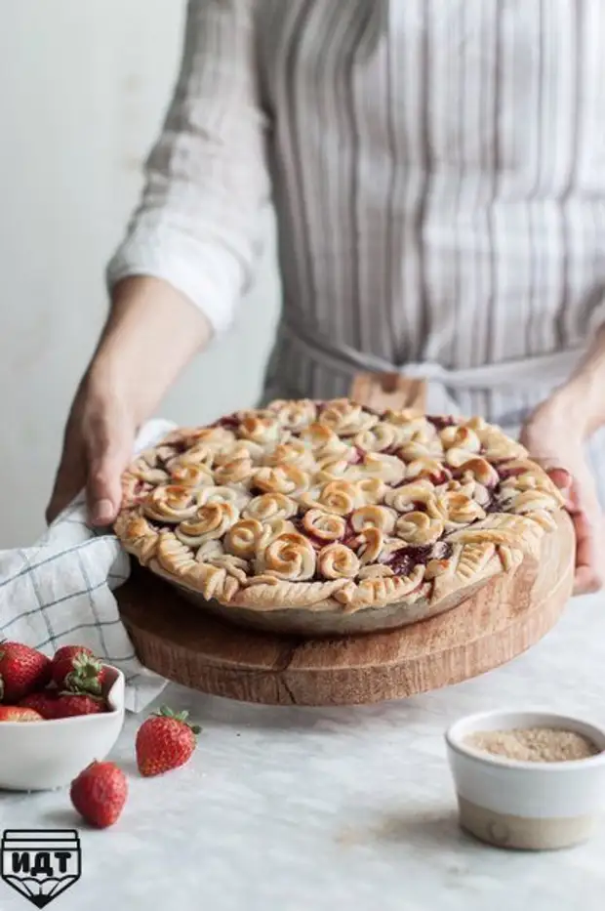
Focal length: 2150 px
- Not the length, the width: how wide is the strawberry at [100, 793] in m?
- Roughly 0.03 meters.
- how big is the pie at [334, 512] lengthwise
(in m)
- Estimated 0.28 meters.
